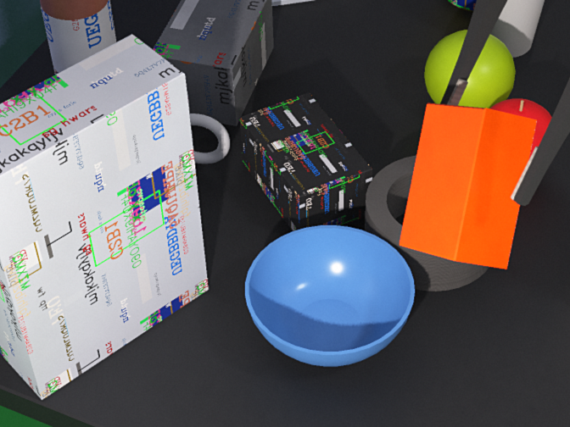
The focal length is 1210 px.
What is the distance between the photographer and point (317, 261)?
3.201 feet

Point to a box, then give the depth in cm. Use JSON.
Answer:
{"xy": [80, 210], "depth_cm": 82.4}

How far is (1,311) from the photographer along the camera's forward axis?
0.870 meters

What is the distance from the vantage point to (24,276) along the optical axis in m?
0.822

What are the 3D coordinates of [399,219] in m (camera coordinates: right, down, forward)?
(0.098, 0.005, 1.034)

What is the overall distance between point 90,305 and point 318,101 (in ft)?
1.160

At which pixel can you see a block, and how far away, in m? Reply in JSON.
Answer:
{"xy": [466, 184], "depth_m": 0.560}

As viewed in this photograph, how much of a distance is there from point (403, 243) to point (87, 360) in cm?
40.0

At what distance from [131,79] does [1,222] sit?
131mm

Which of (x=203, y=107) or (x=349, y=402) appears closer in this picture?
(x=349, y=402)

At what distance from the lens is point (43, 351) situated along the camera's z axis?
2.892ft

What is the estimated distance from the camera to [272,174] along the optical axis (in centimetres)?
102.1

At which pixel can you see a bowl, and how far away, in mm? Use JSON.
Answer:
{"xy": [329, 294], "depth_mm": 973}

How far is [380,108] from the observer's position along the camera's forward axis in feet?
3.720

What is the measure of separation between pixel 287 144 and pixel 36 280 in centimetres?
27.8

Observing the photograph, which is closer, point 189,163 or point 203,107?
point 189,163

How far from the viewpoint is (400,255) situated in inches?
37.06

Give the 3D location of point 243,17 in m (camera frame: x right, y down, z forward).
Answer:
(-0.038, -0.182, 1.122)

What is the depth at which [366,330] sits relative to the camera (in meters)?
0.946
